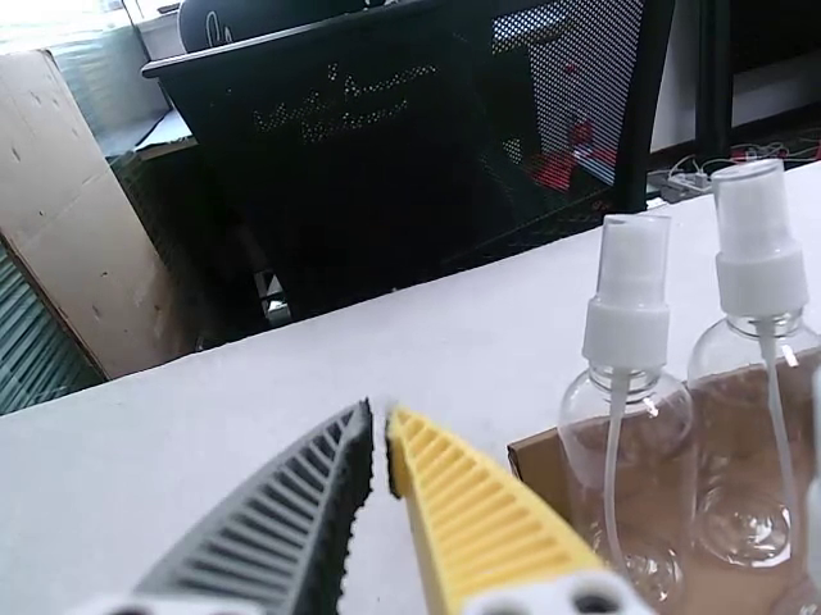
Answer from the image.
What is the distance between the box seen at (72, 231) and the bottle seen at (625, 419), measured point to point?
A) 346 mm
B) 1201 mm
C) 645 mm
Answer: B
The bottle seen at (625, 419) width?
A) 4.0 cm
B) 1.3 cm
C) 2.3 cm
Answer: A
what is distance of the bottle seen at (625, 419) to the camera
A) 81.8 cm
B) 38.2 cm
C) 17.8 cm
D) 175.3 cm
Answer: C
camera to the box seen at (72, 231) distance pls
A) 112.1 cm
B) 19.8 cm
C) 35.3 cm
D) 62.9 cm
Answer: A
